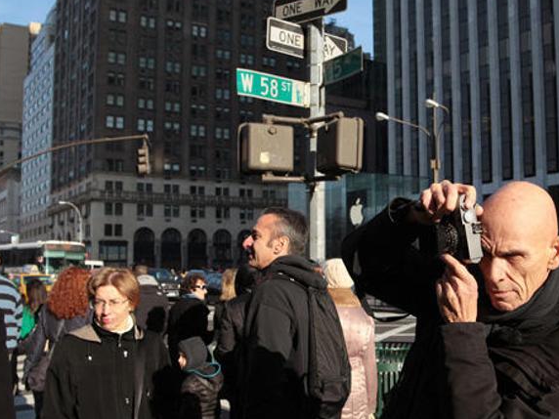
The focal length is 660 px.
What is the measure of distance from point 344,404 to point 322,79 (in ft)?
10.8

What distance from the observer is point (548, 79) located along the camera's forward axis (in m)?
55.3

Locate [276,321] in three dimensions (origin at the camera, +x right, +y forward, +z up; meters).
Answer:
(-0.02, 3.47, -0.59)

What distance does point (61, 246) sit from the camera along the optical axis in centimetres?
4600

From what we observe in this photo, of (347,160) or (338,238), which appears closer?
(347,160)

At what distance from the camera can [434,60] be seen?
6621cm

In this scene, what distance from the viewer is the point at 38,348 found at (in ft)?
20.4

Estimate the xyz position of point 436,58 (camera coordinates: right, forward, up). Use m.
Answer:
(15.95, 65.95, 15.41)

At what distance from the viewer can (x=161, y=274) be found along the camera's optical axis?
37.3 meters

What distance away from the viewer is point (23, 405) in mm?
9201

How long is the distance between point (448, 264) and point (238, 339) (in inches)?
103

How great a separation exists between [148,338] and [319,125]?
2.55 metres

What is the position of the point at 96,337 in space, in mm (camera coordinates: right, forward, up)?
(-1077, 3956, -757)

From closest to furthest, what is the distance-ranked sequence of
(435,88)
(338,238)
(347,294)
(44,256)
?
(347,294) < (338,238) < (44,256) < (435,88)

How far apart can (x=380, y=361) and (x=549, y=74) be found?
5569cm

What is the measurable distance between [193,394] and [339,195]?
34.3m

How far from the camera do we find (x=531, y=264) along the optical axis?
5.81 feet

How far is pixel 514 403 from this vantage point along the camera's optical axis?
162 centimetres

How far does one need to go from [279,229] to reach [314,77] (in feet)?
8.70

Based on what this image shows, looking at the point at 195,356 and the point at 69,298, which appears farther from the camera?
the point at 69,298

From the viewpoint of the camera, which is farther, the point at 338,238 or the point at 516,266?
the point at 338,238

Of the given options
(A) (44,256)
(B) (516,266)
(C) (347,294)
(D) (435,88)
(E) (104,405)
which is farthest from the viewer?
(D) (435,88)

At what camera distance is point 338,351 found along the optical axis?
12.1ft
